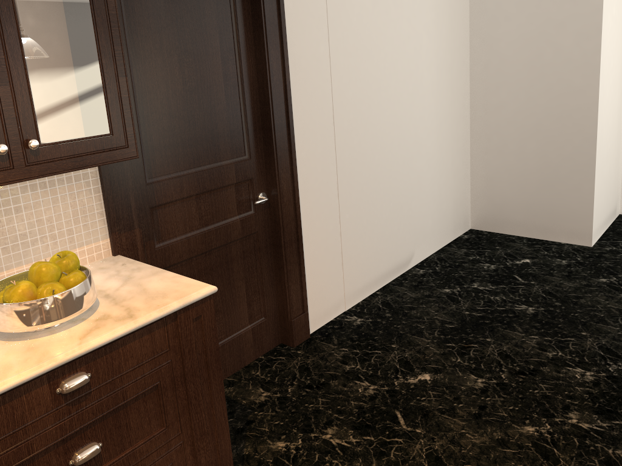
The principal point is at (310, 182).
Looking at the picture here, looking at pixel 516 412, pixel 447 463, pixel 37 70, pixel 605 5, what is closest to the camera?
pixel 37 70

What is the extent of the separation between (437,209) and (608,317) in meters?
1.56

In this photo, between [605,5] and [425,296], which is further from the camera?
[605,5]

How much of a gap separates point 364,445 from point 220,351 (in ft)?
3.01

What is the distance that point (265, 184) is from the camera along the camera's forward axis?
9.81 feet

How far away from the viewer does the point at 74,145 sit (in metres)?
1.76

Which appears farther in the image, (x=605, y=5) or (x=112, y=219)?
(x=605, y=5)

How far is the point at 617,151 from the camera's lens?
189 inches

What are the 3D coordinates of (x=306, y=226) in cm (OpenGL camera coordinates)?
(-3, -26, -318)

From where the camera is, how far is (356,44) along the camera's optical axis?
340cm

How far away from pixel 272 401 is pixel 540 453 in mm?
1229

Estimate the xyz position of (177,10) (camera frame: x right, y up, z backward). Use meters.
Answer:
(-0.62, 0.79, -2.47)

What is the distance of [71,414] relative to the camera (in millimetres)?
1506

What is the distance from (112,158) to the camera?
73.3 inches

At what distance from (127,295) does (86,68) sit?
767 millimetres

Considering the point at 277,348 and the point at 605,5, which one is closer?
the point at 277,348

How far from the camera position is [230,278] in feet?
9.43

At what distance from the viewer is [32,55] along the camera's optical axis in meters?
1.63

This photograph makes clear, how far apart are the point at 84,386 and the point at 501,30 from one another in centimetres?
412

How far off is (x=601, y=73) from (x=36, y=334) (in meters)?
4.12

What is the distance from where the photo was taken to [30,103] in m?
1.64

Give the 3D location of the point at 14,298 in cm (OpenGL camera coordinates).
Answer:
(-84, -33, -151)

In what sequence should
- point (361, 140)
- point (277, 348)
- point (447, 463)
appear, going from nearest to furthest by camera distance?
point (447, 463), point (277, 348), point (361, 140)
